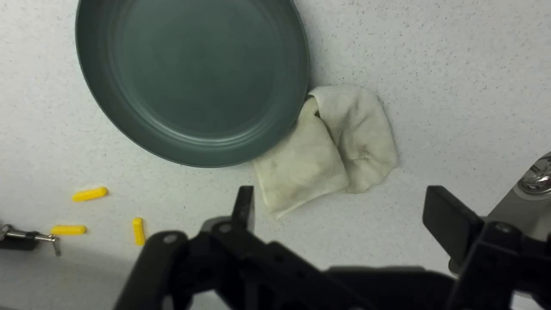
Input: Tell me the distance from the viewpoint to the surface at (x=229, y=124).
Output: 0.402 m
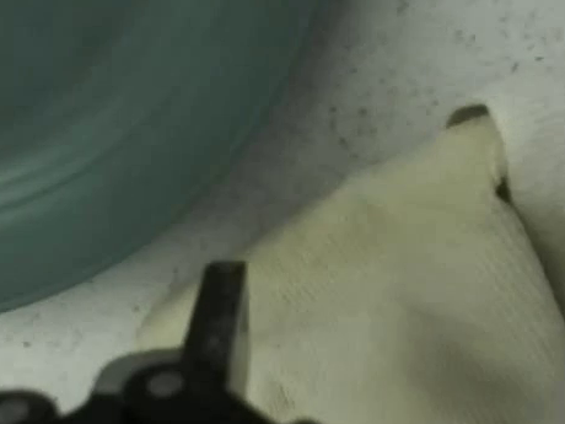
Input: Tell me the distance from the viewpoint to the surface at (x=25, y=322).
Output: 0.270 m
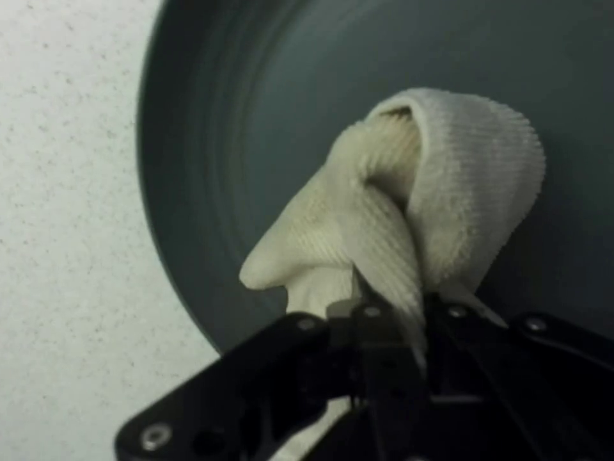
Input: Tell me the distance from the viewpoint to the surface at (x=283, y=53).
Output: 0.189 m
